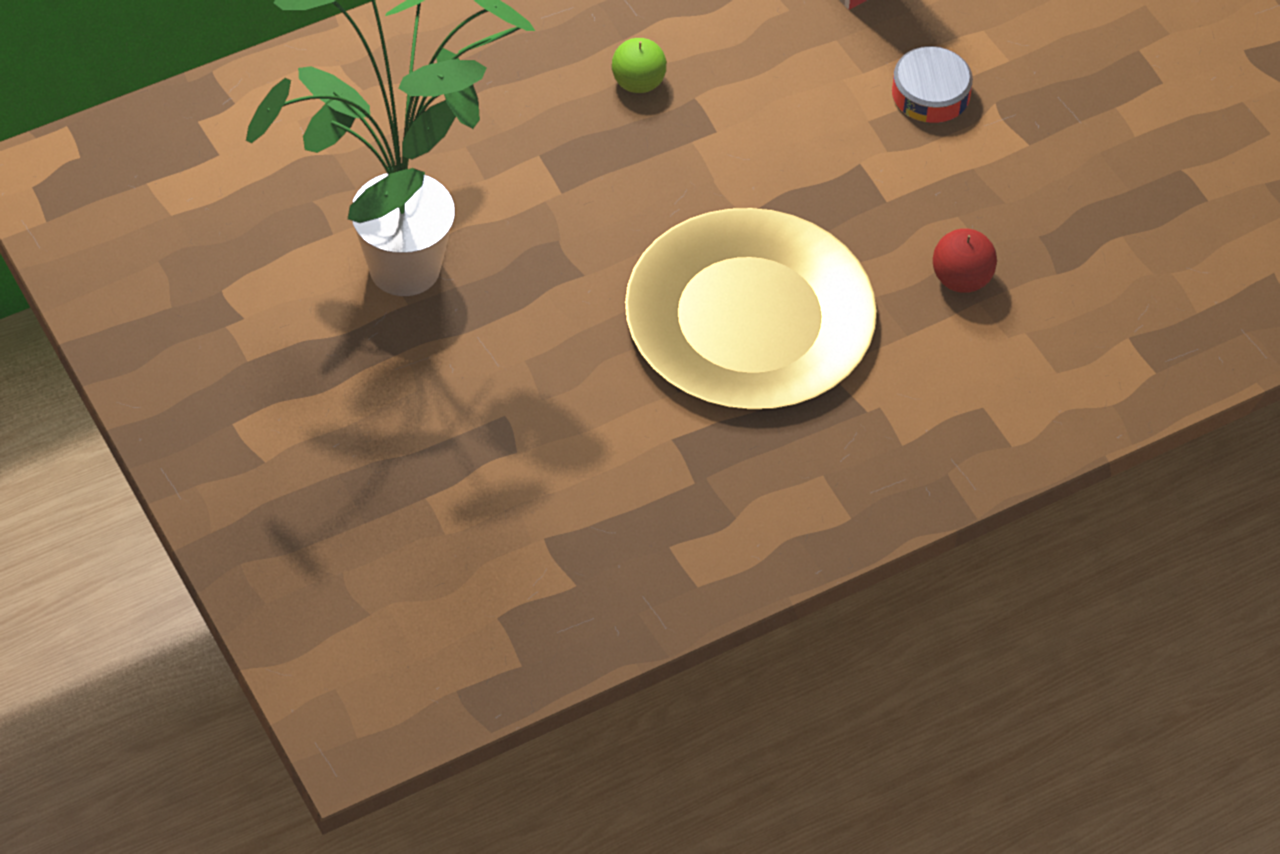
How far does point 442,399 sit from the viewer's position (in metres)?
3.54

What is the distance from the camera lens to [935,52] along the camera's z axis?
3.78m

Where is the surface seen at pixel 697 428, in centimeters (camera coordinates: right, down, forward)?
(5.8, 0.2, 352.8)

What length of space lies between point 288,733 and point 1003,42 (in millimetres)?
1150

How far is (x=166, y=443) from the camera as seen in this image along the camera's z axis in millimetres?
3497

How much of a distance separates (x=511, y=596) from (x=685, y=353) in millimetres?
338

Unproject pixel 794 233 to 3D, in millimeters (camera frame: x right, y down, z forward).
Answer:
(162, -202, 3658)

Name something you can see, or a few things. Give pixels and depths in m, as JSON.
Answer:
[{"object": "can", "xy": [932, 84], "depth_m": 3.754}]

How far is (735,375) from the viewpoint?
3560 mm

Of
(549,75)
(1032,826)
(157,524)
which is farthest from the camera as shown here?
(1032,826)

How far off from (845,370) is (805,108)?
0.36 meters

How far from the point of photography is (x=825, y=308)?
3.61m

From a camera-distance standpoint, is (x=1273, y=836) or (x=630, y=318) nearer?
(x=630, y=318)

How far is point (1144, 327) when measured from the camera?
361.9 cm

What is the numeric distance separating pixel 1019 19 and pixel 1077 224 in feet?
0.95

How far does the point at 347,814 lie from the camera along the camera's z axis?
3.27 meters

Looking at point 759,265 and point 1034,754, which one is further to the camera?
point 1034,754

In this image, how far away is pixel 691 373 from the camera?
3.55 meters
